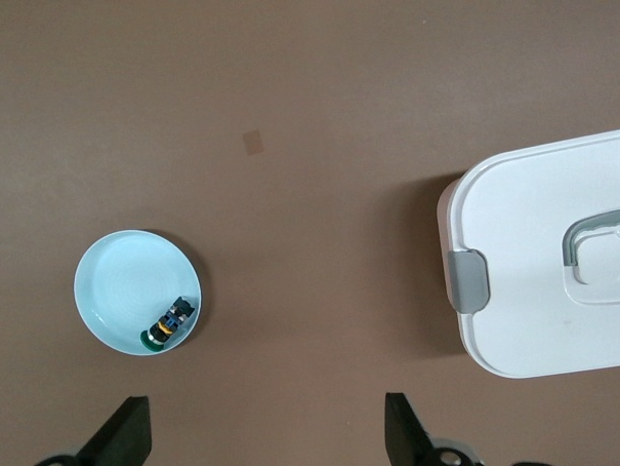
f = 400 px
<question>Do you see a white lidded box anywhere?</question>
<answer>Yep.</answer>
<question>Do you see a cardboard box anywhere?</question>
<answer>Nope.</answer>
